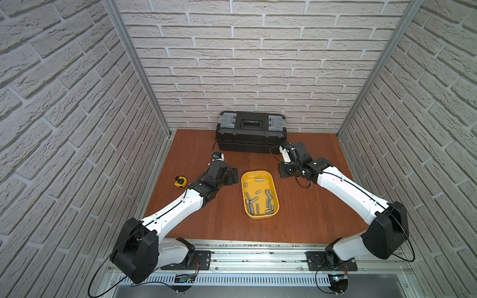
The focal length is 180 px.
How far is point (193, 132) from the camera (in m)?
1.241
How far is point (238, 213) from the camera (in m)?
0.887
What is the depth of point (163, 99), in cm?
107.0
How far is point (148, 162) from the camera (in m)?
1.042
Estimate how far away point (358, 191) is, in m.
0.492
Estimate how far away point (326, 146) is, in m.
1.167
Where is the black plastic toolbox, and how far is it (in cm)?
(239, 131), 100.5 cm
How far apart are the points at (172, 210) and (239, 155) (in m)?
0.666
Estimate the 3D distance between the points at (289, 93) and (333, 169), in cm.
62.1
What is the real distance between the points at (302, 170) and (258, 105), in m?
0.627
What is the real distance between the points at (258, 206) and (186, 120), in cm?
72.6
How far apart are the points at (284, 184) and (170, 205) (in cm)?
65.1
